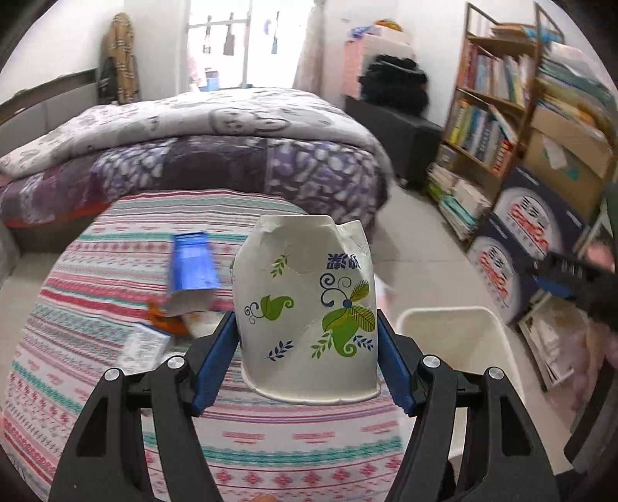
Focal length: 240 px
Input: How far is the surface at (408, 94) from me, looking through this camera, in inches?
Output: Roughly 52.3 inches
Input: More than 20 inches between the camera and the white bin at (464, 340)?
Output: Nope
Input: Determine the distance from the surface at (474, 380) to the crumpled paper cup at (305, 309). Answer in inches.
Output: Roughly 3.1 inches
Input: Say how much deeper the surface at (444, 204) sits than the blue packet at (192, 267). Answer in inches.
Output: Roughly 26.8 inches
